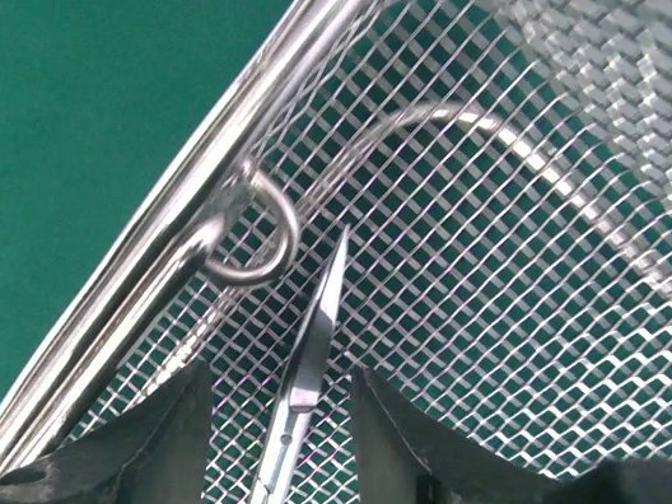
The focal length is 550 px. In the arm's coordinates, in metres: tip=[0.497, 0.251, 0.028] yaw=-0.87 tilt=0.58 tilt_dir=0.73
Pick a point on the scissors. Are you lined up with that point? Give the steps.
Scissors: at (306, 369)
Where the gripper would land: (278, 373)
Gap right in the picture ≈ 0.008 m
Gap up in the picture ≈ 0.002 m
Picture right, in the arm's axes = (cos(yaw), sin(yaw)) = (cos(-0.87), sin(-0.87)) = (0.645, -0.764)
Picture up, in the arm's axes = (-sin(yaw), cos(yaw)) = (0.764, 0.645)
Move = gap right * picture right + gap up * picture up = 0.008 * (0.645, -0.764) + 0.002 * (0.764, 0.645) = (0.007, -0.005) m
Target = tip + move = (0.497, 0.251) + (0.007, -0.005) = (0.504, 0.246) m
Distance to move = sqrt(0.007^2 + (-0.005)^2) = 0.009 m
Lined up (within 0.02 m)? 0.009 < 0.02, so yes
